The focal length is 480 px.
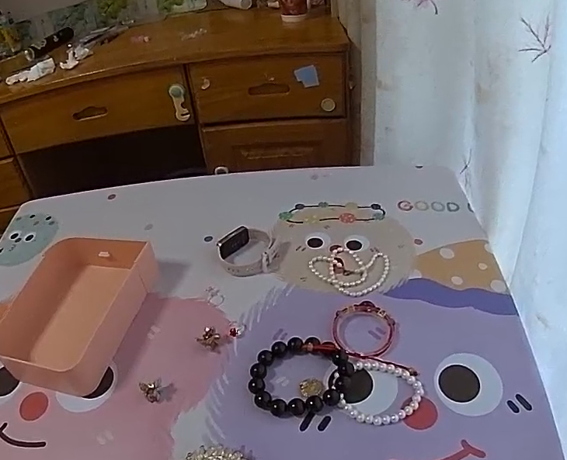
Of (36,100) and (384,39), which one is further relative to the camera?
(36,100)

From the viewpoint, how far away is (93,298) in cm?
50.3

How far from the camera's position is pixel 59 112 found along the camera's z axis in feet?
3.35

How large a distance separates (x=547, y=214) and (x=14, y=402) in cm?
53.6

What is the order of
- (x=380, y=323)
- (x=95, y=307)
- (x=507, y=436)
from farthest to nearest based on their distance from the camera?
(x=95, y=307)
(x=380, y=323)
(x=507, y=436)

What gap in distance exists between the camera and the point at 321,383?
399 millimetres

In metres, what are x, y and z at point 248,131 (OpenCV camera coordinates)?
(-0.076, -0.229, 1.080)

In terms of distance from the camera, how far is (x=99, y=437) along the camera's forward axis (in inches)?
14.51

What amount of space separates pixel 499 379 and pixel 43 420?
17.06 inches

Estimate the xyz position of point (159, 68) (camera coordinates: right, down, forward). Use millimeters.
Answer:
(-257, -362, 973)

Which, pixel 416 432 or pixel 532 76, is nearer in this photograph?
pixel 416 432

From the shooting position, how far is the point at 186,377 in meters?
0.41

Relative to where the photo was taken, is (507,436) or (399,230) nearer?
(507,436)

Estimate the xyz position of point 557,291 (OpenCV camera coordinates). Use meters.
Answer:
(0.236, 0.040, 0.360)

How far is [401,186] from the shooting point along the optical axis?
63.2cm

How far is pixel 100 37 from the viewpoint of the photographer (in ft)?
3.88

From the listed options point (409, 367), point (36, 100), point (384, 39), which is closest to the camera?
point (409, 367)

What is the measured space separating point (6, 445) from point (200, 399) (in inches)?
7.86

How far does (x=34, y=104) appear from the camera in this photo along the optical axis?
1.00m

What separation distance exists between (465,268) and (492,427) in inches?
7.74

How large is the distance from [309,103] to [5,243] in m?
0.69

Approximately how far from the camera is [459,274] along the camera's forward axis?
0.50 meters

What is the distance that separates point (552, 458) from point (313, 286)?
29.3 centimetres
